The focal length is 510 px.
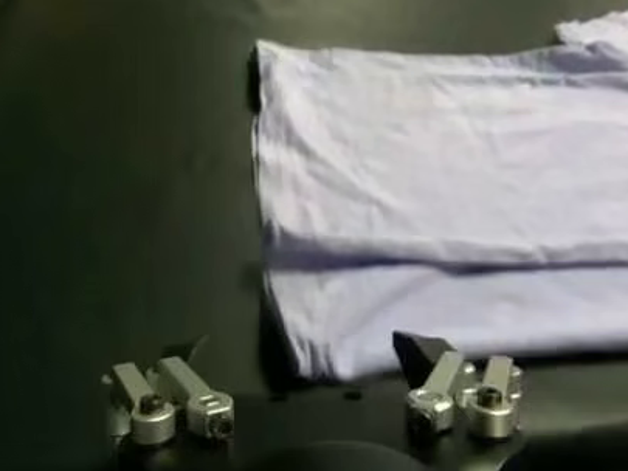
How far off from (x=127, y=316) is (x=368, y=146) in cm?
20.5

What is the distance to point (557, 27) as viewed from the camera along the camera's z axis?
1.794 ft

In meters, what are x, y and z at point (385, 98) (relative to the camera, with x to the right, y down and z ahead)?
(0.058, -0.112, 0.417)

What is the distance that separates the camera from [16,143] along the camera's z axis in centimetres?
34.1

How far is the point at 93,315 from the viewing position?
0.258 meters

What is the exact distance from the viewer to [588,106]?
1.455 ft

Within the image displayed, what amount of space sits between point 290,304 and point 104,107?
22.9 centimetres

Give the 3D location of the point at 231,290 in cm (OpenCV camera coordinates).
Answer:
(-4.6, 3.0, 27.9)

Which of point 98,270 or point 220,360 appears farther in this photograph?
point 98,270

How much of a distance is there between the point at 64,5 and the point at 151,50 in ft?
0.410

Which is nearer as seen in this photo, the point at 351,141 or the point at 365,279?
the point at 365,279

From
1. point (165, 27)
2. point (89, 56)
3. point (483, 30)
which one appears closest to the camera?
point (89, 56)

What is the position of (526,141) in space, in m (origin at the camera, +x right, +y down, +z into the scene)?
(0.161, -0.071, 0.394)

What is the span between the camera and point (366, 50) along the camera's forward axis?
0.479 meters

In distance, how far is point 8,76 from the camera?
1.289ft

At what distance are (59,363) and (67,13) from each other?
38.1 centimetres

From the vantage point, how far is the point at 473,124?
40.3 cm

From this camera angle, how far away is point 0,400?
222 millimetres

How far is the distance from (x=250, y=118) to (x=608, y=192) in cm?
26.2

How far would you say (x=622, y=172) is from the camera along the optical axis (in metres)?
0.383

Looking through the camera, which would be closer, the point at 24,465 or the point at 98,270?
the point at 24,465

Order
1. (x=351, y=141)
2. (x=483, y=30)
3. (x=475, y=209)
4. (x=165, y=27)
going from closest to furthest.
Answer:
(x=475, y=209) < (x=351, y=141) < (x=165, y=27) < (x=483, y=30)

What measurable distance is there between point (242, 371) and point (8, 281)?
0.453ft
